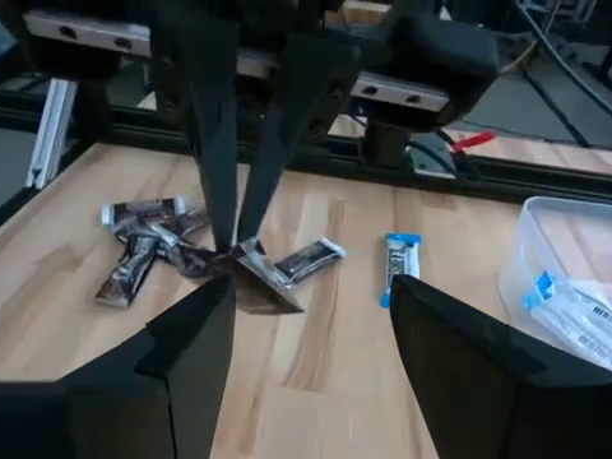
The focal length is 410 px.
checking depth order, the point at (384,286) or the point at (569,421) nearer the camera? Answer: The point at (569,421)
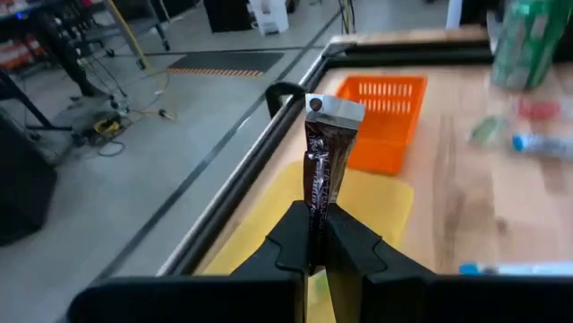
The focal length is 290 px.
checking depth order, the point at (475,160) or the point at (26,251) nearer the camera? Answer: The point at (475,160)
